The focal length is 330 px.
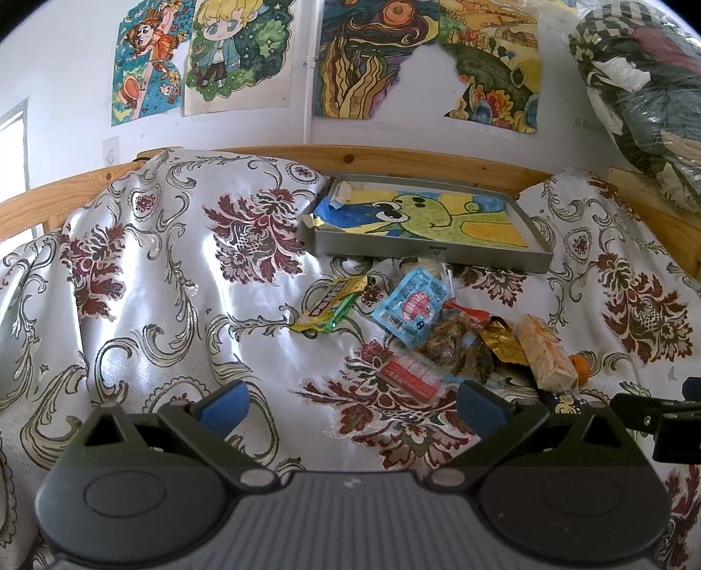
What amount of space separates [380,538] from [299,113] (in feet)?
2.425

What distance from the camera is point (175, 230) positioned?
0.352 m

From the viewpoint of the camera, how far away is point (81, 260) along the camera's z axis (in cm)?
27.1

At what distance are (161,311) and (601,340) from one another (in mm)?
511

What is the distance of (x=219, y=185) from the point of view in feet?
1.442

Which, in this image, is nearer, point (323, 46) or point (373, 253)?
point (373, 253)

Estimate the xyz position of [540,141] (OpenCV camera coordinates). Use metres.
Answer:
(0.458, -0.396, 0.625)

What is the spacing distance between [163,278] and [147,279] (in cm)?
2.0

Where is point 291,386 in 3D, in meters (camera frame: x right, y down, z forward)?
(-0.054, 0.072, 0.273)

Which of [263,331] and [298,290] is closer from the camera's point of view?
[263,331]

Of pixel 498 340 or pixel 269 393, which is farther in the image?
pixel 498 340

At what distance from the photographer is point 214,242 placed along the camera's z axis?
1.228ft

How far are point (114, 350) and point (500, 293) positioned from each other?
448 millimetres

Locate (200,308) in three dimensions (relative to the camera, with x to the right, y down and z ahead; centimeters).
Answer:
(-15.5, 0.5, 30.5)

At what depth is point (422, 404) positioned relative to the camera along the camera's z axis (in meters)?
0.289

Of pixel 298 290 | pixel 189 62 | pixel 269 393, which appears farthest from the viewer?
pixel 189 62

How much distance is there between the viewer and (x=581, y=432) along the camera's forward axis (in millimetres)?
65

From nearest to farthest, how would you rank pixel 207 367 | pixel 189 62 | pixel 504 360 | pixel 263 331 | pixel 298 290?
pixel 207 367 < pixel 504 360 < pixel 263 331 < pixel 298 290 < pixel 189 62

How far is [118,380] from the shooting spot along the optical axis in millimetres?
219

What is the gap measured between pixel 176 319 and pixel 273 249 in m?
0.165

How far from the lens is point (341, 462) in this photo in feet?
0.673

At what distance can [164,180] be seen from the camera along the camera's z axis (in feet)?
1.307

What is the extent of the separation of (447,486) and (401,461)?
6.47 inches
